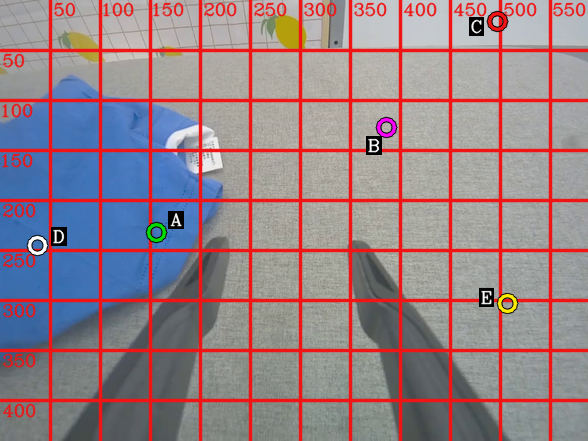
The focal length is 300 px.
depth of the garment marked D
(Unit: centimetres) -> I'd say 14.0 centimeters.
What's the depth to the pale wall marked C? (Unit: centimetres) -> Somewhere near 92.4 centimeters.
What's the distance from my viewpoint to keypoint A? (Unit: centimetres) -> Estimated at 16.9 centimeters.
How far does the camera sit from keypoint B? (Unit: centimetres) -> I'd say 25.3 centimeters.
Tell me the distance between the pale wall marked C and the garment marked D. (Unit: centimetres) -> My estimate is 124.4 centimeters.
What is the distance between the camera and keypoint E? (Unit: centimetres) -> Roughly 16.4 centimeters from the viewpoint.
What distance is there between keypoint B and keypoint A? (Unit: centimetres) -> Estimated: 19.5 centimeters.
